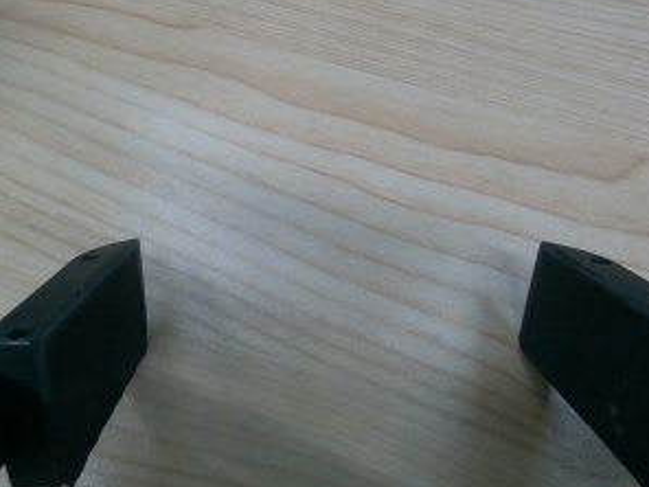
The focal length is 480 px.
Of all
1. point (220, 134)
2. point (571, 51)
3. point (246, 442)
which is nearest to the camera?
point (246, 442)

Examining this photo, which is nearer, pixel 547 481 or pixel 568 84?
pixel 547 481

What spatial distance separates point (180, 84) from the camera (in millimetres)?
134

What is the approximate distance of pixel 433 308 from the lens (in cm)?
10.7

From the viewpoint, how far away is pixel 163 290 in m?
0.104

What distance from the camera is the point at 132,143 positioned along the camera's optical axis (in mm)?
123

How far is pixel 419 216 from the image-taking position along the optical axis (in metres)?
0.118

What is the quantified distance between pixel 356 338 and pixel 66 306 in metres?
0.059

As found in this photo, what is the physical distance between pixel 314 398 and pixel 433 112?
0.083m

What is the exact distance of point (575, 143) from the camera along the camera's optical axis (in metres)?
0.131

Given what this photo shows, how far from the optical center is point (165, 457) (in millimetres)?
89

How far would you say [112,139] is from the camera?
0.123m

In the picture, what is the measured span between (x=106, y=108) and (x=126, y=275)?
0.070 metres

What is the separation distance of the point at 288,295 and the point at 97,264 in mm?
43

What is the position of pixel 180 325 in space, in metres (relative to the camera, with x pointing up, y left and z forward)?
(-0.018, 0.031, 0.101)

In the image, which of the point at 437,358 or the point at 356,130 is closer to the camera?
the point at 437,358

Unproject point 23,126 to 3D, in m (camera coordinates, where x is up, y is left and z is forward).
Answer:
(0.032, 0.082, 0.124)
